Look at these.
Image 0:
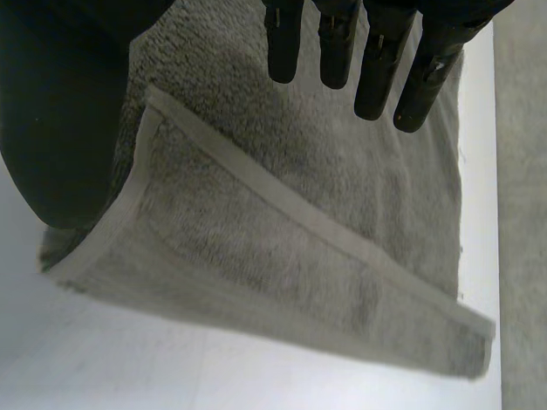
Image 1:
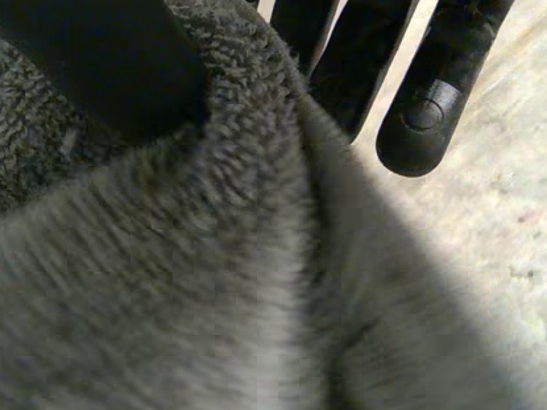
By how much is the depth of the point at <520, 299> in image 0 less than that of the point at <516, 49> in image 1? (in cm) 11.3 cm
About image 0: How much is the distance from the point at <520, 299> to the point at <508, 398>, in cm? 14.5 cm
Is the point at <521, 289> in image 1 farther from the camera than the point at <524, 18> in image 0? no
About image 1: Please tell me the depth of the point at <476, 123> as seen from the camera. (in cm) 62.6 cm
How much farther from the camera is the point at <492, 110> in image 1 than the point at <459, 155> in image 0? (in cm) 12.7 cm
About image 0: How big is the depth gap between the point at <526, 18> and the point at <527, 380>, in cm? 13.9 cm
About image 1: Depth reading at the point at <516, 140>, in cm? 60.6 cm
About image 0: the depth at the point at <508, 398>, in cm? 51.0 cm
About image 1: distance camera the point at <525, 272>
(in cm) 55.5 cm
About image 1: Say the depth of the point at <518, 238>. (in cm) 56.7 cm
